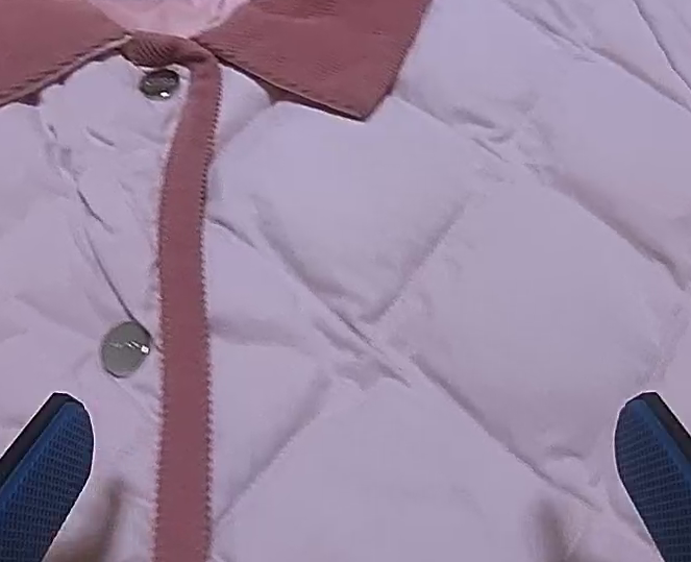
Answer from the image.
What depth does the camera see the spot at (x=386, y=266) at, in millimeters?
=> 175 millimeters from the camera.
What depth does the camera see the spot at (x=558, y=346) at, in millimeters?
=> 166 millimeters from the camera.
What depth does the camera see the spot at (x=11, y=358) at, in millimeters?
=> 151 millimeters from the camera.
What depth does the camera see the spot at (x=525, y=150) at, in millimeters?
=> 197 millimeters from the camera.
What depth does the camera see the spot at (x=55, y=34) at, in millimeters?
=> 197 millimeters from the camera.
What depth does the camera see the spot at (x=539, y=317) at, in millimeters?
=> 170 millimeters from the camera.
